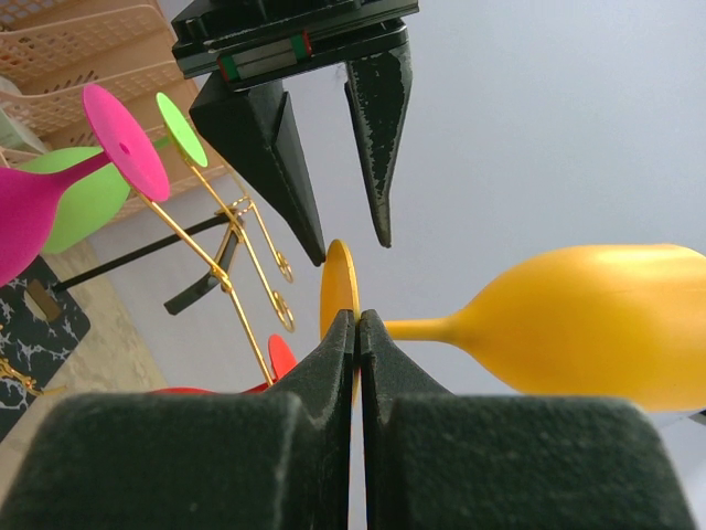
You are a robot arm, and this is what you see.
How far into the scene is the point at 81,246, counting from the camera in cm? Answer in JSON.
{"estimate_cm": 69.5}
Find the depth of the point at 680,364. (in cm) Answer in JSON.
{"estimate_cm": 17.6}
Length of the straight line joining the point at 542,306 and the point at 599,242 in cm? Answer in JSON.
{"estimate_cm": 78.0}
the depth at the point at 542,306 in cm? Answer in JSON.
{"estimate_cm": 17.8}
